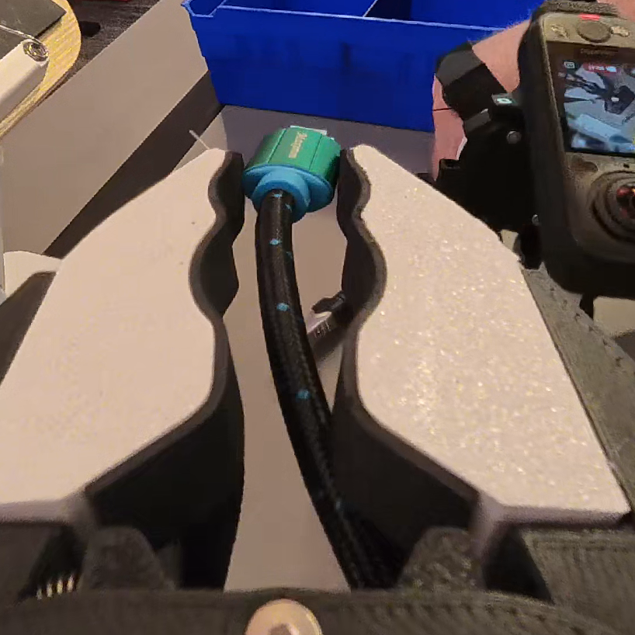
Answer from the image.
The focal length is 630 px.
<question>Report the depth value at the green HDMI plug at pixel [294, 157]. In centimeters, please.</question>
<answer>12.7 cm.</answer>
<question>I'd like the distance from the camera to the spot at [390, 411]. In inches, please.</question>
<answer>3.0 in.</answer>
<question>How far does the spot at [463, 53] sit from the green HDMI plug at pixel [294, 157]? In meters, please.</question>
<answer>0.207 m.</answer>
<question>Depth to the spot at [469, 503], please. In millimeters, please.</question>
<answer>68 mm.</answer>
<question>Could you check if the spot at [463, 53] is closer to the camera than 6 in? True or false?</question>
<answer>False.</answer>
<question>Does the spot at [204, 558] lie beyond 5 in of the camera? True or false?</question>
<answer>True.</answer>
